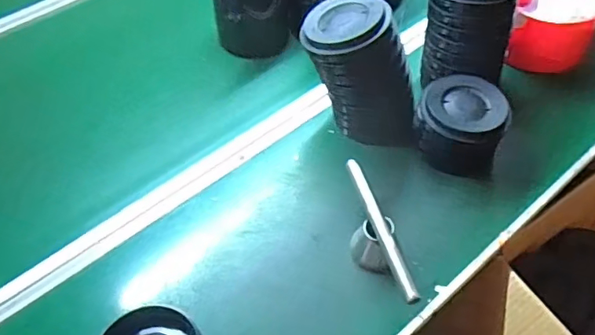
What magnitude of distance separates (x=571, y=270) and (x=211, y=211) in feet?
2.01

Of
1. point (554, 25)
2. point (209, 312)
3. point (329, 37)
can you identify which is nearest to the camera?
point (209, 312)

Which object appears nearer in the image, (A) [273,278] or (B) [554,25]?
(A) [273,278]

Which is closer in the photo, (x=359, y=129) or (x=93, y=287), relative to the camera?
(x=93, y=287)

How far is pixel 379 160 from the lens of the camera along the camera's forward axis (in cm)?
74.2

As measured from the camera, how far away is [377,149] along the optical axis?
2.528 feet

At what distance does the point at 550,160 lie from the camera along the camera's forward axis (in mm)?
780

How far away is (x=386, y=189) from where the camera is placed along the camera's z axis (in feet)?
2.30

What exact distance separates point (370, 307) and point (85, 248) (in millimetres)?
376

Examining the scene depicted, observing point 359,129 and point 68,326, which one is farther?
point 359,129

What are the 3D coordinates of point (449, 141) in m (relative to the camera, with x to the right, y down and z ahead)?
(0.215, -0.037, 0.727)

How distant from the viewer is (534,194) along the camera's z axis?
739 millimetres

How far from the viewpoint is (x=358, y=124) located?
802 mm

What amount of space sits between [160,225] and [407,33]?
0.58 metres

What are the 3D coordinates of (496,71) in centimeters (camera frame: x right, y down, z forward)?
(30.6, -14.6, 78.8)

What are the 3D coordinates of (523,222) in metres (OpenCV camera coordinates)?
(0.304, 0.073, 0.690)

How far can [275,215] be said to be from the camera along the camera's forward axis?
70.7 cm

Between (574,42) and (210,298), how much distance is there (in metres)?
0.68

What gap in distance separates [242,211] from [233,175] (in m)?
0.06

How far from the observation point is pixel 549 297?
0.83 metres

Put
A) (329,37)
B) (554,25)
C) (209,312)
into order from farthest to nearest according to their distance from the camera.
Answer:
1. (554,25)
2. (329,37)
3. (209,312)

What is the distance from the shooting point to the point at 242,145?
780 millimetres

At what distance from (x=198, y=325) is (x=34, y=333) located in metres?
0.20
